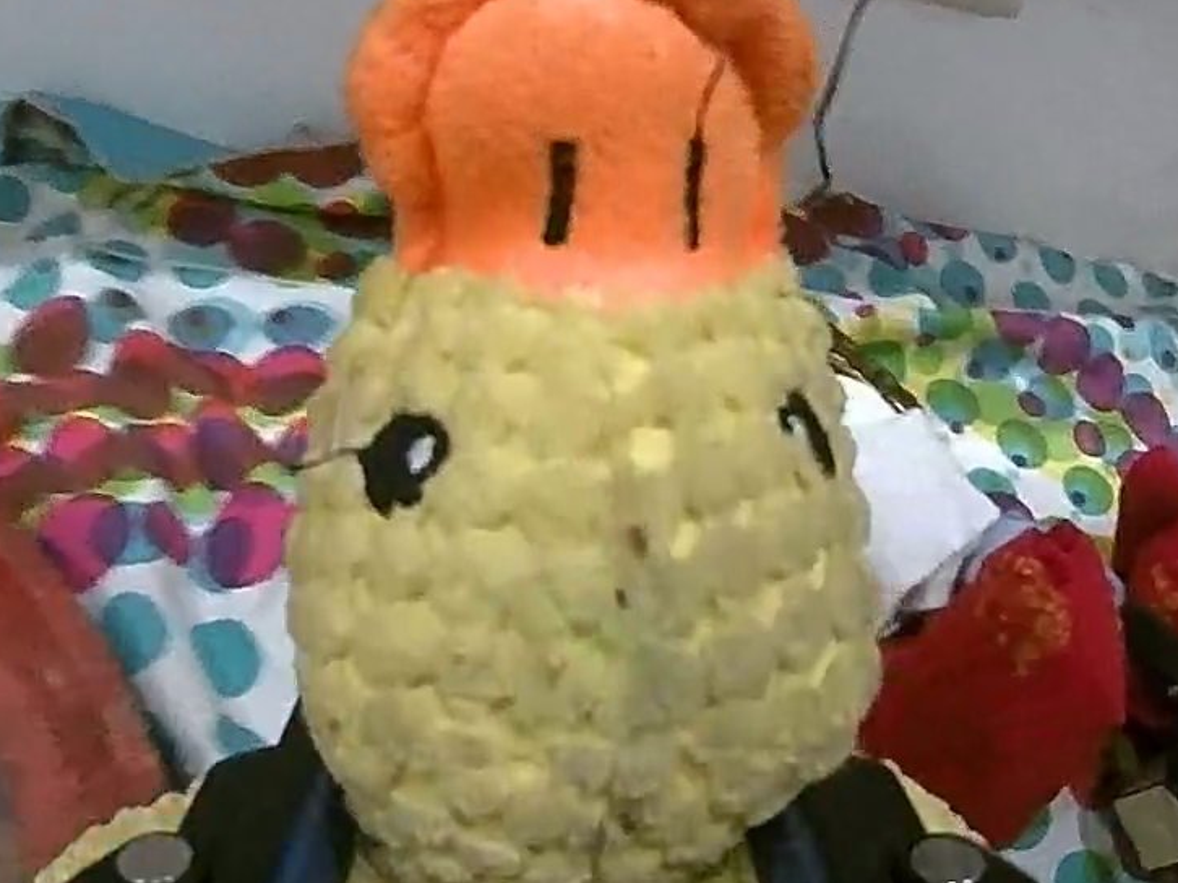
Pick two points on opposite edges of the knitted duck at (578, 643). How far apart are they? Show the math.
Actual size: about 5.5 cm
Edges: (296, 654), (878, 633)
Size in the image = sqrt((878 - 296)^2 + (654 - 633)^2) = 582 px
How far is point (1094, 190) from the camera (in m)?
0.425
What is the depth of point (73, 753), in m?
0.236
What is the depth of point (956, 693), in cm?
23.5
